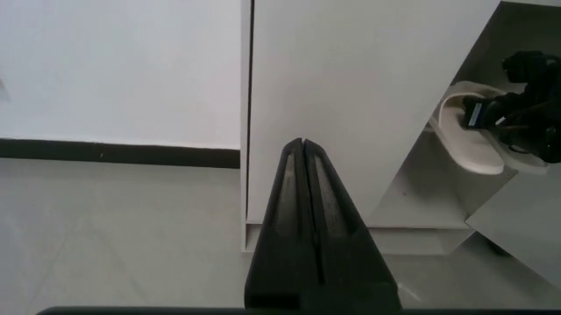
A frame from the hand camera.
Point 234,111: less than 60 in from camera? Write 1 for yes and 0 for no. 1
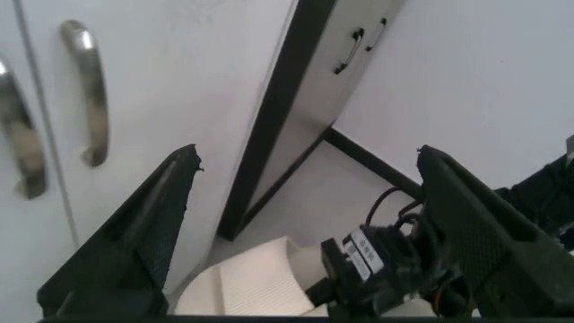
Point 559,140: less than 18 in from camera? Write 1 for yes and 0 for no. 0
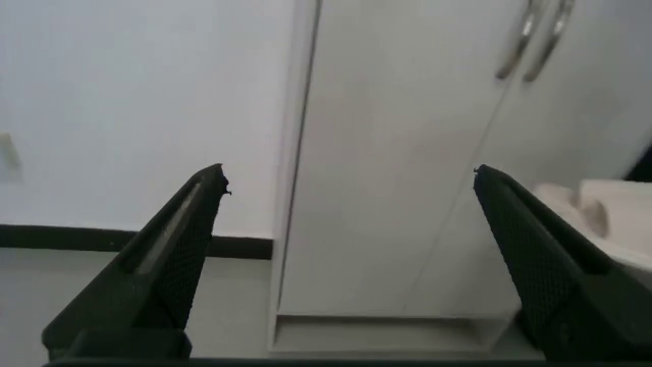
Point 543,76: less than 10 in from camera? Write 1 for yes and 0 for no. 0
